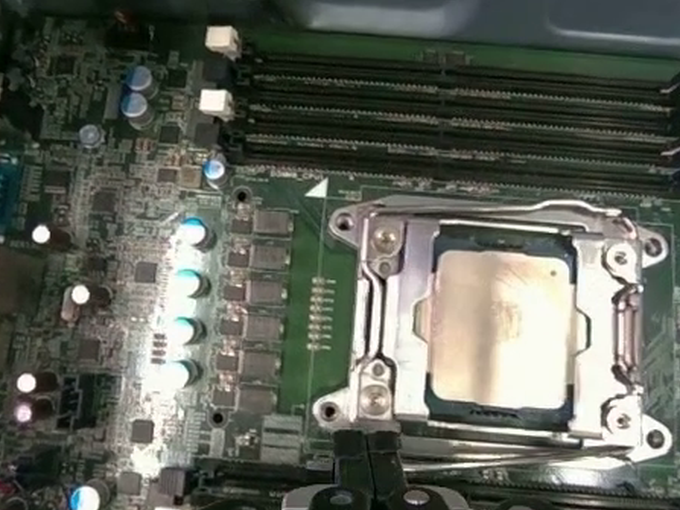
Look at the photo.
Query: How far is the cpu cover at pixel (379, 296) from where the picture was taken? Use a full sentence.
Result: Looking through the camera, the cpu cover at pixel (379, 296) is about 17.7 cm away.
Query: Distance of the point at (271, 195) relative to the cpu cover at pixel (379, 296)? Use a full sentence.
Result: The vector from the cpu cover at pixel (379, 296) to the point at (271, 195) has a length of 4.5 cm.
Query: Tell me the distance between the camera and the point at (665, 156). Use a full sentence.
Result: The point at (665, 156) lies at roughly 18.4 cm from the camera.
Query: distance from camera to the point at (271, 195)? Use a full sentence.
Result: The depth of the point at (271, 195) is 18.6 cm.
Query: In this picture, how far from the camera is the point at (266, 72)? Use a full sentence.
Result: From the viewpoint of this photo, the point at (266, 72) is 18.8 cm away.
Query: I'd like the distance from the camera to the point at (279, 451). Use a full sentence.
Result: Judging by eye, the point at (279, 451) is 17.5 cm from the camera.
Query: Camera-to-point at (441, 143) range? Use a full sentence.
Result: From the viewpoint of this photo, the point at (441, 143) is 18.7 cm away.
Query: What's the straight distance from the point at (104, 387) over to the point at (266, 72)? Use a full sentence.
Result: The point at (104, 387) and the point at (266, 72) sit about 10.7 cm from each other.
